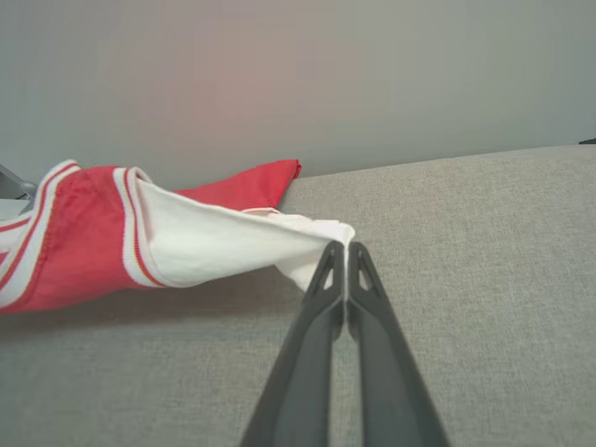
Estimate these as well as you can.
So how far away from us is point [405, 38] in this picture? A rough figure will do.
35 centimetres

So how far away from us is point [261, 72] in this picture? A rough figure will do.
43 centimetres

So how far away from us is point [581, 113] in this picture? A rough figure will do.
39 centimetres

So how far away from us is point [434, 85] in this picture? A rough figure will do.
40 centimetres

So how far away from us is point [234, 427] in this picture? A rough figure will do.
19 centimetres

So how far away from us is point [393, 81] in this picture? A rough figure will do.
40 centimetres

